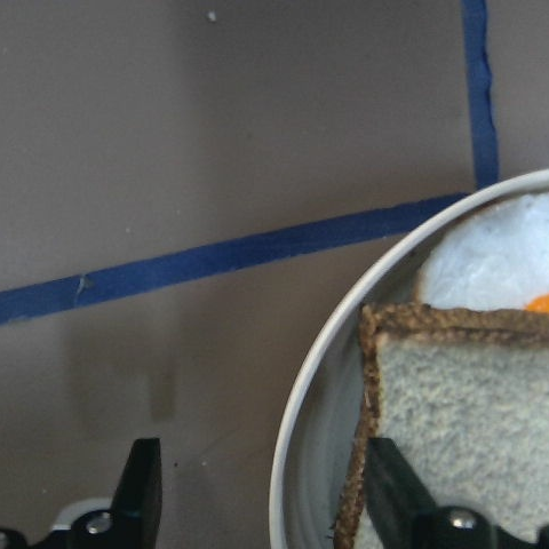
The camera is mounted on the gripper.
In the gripper frame, how far must I translate up or down so I'm aligned with the plate at pixel 323,406?
up by 1.1 centimeters
In the gripper frame, how far must I translate up or down so I'm aligned with the bread at pixel 475,391?
up by 2.8 centimeters
Teleop check — nudging the hand 1 centimeter forward, would it still be short of the plate at pixel 323,406? Write 1 for yes and 0 for no.
1
Determine the left-right offset of the bread at pixel 475,391 from the fingertips.
right by 5.7 centimeters
Relative to the gripper, how far over to the left or right is the plate at pixel 323,406?
right by 2.2 centimeters
